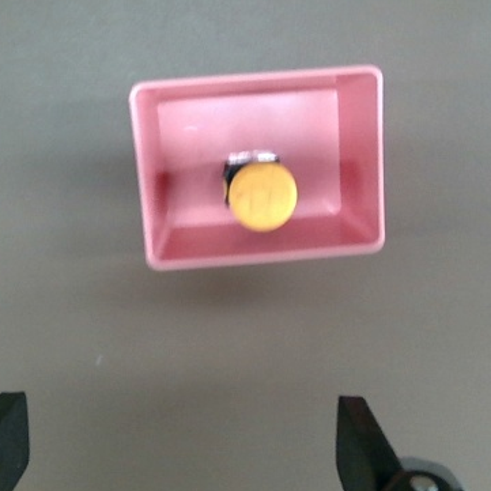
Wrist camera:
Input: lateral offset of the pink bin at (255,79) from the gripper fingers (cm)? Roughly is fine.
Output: right 3 centimeters
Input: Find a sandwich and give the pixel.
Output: I can't spot any sandwich.
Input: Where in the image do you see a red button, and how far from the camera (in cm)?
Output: I'd need a view that shows the red button, and this one doesn't.
